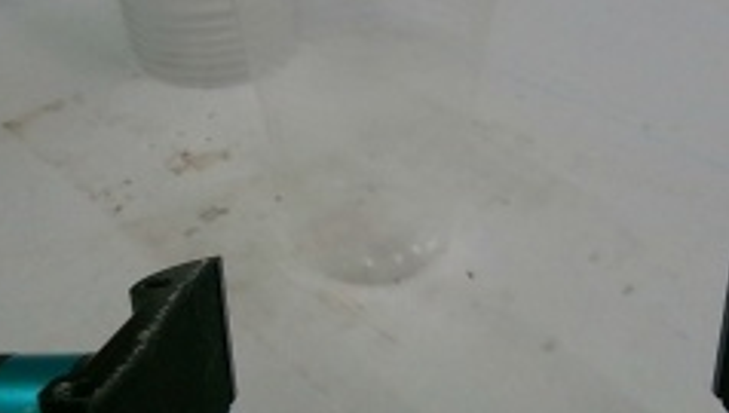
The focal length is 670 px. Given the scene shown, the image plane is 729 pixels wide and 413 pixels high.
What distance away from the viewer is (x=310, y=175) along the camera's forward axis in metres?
0.17

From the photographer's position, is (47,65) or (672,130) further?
(47,65)

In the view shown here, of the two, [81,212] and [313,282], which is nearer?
[313,282]

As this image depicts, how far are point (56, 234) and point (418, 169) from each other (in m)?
0.11

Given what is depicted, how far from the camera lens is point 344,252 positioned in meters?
0.18

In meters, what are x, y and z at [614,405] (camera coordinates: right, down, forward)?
(0.059, 0.047, 0.151)

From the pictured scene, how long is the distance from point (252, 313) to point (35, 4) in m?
0.24

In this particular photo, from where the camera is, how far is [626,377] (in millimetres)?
157

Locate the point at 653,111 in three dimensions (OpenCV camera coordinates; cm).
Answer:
(11.0, -3.6, 25.1)

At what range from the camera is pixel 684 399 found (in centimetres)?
15.2

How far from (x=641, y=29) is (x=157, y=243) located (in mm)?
233

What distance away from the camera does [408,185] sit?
17.1cm

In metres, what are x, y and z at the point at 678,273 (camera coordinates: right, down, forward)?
(0.090, 0.019, 0.184)

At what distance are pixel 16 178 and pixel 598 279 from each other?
7.43 inches

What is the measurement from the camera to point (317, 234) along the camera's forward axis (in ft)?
0.60

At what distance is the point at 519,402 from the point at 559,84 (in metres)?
0.15

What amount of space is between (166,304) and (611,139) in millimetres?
194

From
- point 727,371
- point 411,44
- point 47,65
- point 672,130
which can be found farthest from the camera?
point 47,65

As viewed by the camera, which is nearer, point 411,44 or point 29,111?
point 411,44

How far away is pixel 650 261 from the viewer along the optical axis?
0.617 feet

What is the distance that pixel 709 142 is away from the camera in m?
0.23

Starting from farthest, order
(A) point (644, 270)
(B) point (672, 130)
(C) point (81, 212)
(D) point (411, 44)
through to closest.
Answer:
(B) point (672, 130) > (C) point (81, 212) > (A) point (644, 270) > (D) point (411, 44)

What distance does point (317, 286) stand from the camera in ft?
0.61
